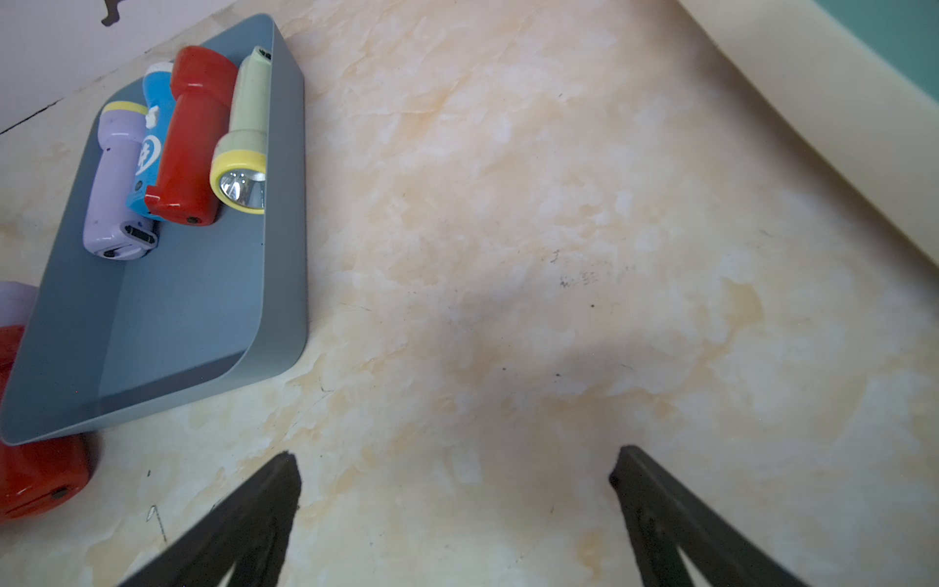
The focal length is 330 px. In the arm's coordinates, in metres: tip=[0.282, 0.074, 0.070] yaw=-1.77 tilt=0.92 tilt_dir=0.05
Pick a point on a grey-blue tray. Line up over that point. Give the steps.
Grey-blue tray: pixel (151, 333)
Where the gripper would land: (503, 461)
Error right in the image ≈ -0.251 m
Error up in the image ≈ 0.073 m
Image right, in the arm's axes = (cos(yaw), sin(yaw)) = (cos(-1.77), sin(-1.77)) = (-0.198, -0.980)
Image up, in the arm's axes = (-sin(yaw), cos(yaw)) = (0.980, -0.198)
Move = error right × image right + error up × image up = -0.251 × (-0.198, -0.980) + 0.073 × (0.980, -0.198) = (0.121, 0.232) m
Goal = tip + move = (0.282, 0.074) + (0.121, 0.232) = (0.403, 0.306) m
Length of the move = √(0.121² + 0.232²) = 0.262 m
Lined up already (within 0.02 m)? 0.262 ≥ 0.02, so no
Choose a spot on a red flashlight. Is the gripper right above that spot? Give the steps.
Red flashlight: pixel (181, 198)
Where the gripper would land: (503, 461)
Error right in the image ≈ -0.210 m
Error up in the image ≈ 0.149 m
Image right, in the arm's axes = (cos(yaw), sin(yaw)) = (cos(-1.77), sin(-1.77)) = (-0.198, -0.980)
Image up, in the arm's axes = (-sin(yaw), cos(yaw)) = (0.980, -0.198)
Move = error right × image right + error up × image up = -0.210 × (-0.198, -0.980) + 0.149 × (0.980, -0.198) = (0.188, 0.176) m
Goal = tip + move = (0.282, 0.074) + (0.188, 0.176) = (0.470, 0.250) m
Length of the move = √(0.188² + 0.176²) = 0.258 m
Lined up (within 0.02 m)? 0.258 ≥ 0.02, so no
